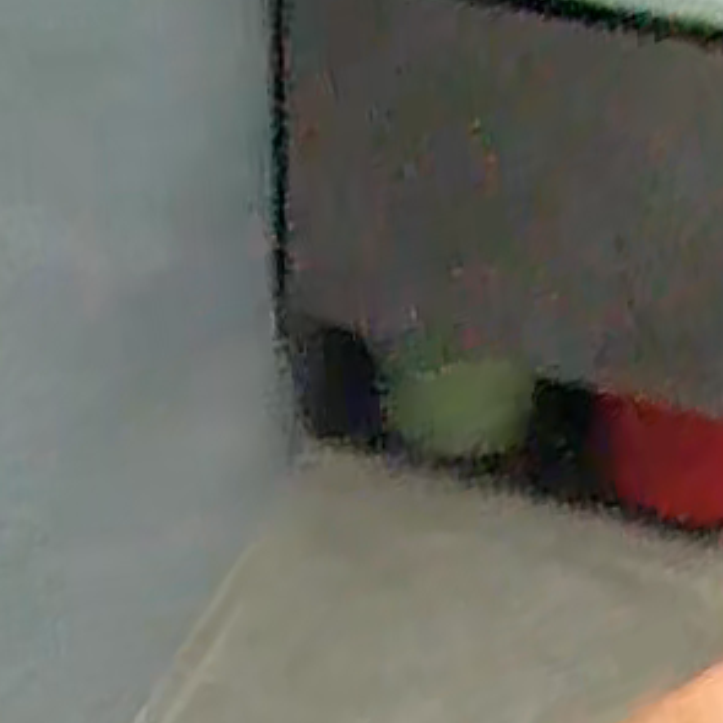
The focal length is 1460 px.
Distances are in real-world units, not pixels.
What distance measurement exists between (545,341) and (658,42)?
379 mm

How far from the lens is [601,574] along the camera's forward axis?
181.8 centimetres

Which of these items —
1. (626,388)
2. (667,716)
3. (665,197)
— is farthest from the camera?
(626,388)

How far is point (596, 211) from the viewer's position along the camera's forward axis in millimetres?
1511

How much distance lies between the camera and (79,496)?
1.55 m

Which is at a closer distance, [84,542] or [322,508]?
[84,542]

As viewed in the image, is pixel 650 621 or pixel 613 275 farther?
pixel 650 621

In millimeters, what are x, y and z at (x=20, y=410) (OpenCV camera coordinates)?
(-334, 49, 1453)

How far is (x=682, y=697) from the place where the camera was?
0.51m

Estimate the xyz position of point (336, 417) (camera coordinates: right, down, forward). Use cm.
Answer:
(-2.9, 6.8, 173.5)

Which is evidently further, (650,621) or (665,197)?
(650,621)

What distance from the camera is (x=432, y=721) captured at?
1.60 metres

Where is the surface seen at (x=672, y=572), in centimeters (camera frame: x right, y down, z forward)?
(39.2, 26.5, 180.3)

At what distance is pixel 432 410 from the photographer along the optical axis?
178.6 centimetres

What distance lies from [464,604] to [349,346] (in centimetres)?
36.6

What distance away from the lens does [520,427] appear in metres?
1.76

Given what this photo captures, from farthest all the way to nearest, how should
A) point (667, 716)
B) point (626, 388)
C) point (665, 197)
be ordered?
point (626, 388)
point (665, 197)
point (667, 716)

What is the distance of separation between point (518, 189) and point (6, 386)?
561mm

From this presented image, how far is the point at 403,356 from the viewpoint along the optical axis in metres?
1.73

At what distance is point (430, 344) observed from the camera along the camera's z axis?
1.71 meters

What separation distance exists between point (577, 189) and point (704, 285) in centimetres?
18.3

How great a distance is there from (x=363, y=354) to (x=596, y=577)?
42.4 cm

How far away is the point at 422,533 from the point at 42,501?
50.1cm
